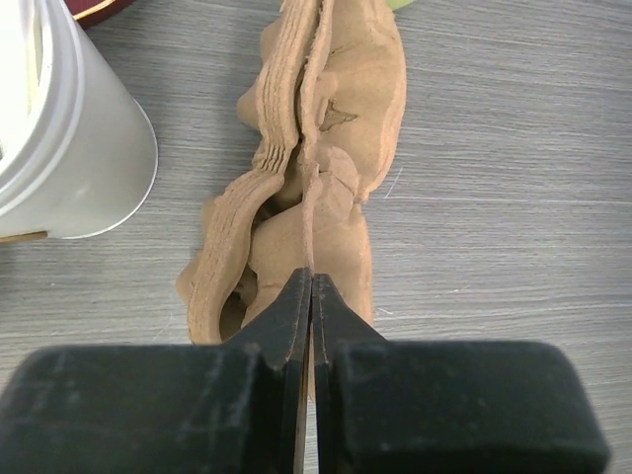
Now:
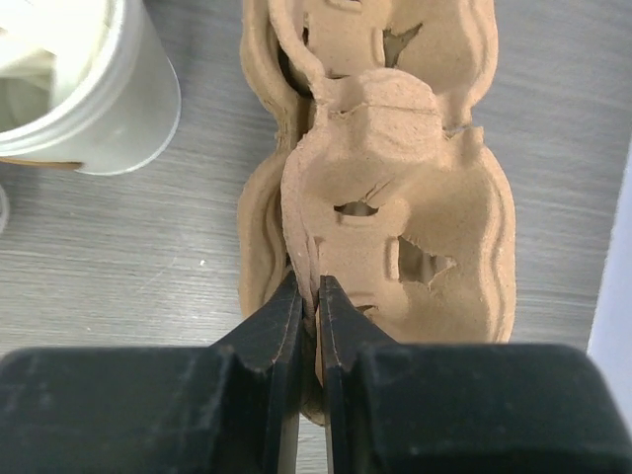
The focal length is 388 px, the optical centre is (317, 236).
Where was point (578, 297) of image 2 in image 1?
[620, 298]
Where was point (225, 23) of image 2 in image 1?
[195, 59]
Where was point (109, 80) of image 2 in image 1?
[46, 136]
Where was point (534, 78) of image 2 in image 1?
[532, 71]
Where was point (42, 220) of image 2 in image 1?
[21, 296]
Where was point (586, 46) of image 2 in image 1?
[580, 31]
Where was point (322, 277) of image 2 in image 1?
moved
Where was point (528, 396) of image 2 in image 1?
on the gripper
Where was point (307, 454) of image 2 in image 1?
out of view
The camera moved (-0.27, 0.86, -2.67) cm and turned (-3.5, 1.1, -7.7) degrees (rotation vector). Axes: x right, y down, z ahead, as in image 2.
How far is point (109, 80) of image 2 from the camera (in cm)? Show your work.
Match in image 1: (46, 136)
Lens distortion: small
Corrected for the turn = (46, 136) rotated by (3.5, -1.1, 7.7) degrees = (47, 71)
Disparity in x = 47 - 109 = -62 px
Pixels from centre = 47 - 317 = -270 px
Depth = (focal length * move right - pixels from centre * move ahead) / disparity = (388 * (-0.27) - (-270) * (-2.67)) / (-62) = (-104.76 - 720.9) / (-62) = -825.66 / (-62) = 13.3 cm
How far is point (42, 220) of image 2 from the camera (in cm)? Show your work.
Match in image 1: (21, 296)
Lens distortion: small
Corrected for the turn = (21, 296) rotated by (3.5, -1.1, 7.7) degrees = (7, 232)
Disparity in x = 7 - 42 = -35 px
Pixels from centre = 7 - 317 = -310 px
Depth = (focal length * move right - pixels from centre * move ahead) / disparity = (388 * (-0.27) - (-310) * (-2.67)) / (-35) = (-104.76 - 827.7) / (-35) = -932.46 / (-35) = 26.6 cm
